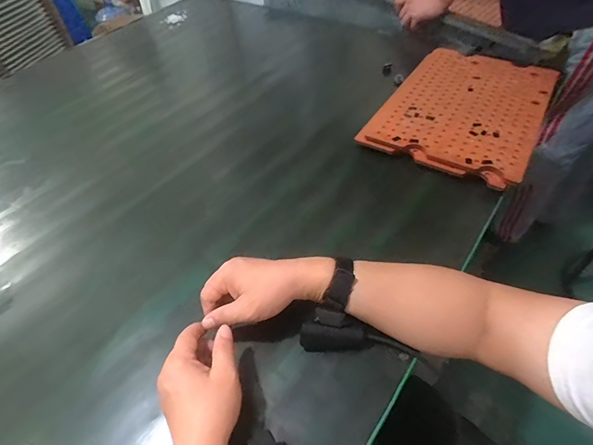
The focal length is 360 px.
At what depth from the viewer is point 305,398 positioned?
376 millimetres

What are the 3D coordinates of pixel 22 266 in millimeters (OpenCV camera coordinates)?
(-394, 63, 519)

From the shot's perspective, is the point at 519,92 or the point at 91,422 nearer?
the point at 91,422

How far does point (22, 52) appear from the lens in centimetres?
180.2

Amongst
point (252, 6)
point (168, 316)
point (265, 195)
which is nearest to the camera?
point (168, 316)

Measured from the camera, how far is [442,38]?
0.861 meters

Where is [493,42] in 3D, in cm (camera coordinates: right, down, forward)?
(41.7, -38.0, 76.3)

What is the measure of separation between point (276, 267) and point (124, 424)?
0.225 meters

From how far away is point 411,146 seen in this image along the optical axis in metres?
0.591

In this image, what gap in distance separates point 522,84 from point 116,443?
0.789 meters

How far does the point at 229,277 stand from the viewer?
0.393 meters

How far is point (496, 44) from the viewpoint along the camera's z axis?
2.522 ft

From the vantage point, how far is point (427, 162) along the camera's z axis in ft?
1.887

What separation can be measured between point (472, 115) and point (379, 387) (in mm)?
473

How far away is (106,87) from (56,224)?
69.2cm

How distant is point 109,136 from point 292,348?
990 mm

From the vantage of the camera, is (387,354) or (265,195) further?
(265,195)

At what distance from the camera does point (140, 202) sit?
1.868ft

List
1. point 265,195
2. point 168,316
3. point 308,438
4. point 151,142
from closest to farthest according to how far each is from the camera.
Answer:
point 308,438 < point 168,316 < point 265,195 < point 151,142

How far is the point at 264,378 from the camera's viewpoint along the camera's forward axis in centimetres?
38.9

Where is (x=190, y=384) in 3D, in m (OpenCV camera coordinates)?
(-0.096, 0.147, 0.327)

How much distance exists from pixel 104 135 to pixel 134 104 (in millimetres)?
135

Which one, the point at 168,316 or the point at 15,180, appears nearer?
the point at 168,316
